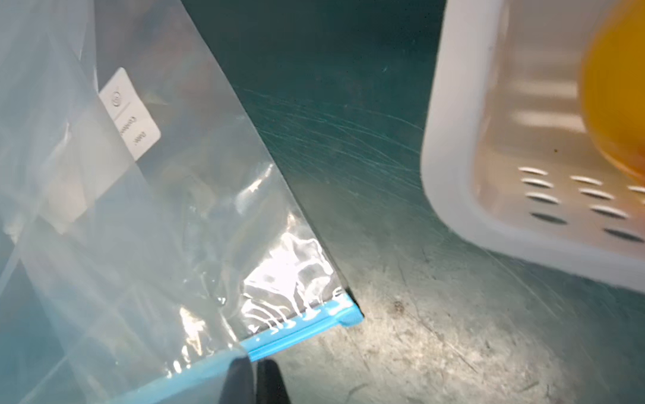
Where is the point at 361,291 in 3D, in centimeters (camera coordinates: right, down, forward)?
(1.7, 4.1, 21.7)

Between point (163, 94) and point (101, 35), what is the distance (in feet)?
0.205

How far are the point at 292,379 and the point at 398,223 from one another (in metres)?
0.109

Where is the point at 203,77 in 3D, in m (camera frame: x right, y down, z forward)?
(-0.069, -0.068, 0.218)

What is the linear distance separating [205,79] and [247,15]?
0.137 feet

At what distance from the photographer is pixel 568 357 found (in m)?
0.193

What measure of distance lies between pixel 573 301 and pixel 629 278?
93mm

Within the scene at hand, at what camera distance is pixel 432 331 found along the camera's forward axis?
0.209m

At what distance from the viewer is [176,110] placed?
0.749 ft

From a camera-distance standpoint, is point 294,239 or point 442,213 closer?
point 442,213

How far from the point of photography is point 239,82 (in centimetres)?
21.2

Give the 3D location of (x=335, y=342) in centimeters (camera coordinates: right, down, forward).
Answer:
(0.4, 6.8, 22.8)

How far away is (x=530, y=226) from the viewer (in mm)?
110

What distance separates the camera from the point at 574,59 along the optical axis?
0.164 metres

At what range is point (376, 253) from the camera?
0.210 meters

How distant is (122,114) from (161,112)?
33mm

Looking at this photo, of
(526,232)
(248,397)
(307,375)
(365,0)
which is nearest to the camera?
(248,397)

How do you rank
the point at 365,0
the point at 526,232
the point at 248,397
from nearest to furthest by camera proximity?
the point at 248,397, the point at 526,232, the point at 365,0

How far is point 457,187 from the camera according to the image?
0.109 metres

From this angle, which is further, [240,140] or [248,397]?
[240,140]

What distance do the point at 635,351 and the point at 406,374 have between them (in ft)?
0.285

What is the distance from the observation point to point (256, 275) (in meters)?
0.235

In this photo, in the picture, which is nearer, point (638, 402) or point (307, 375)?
point (638, 402)
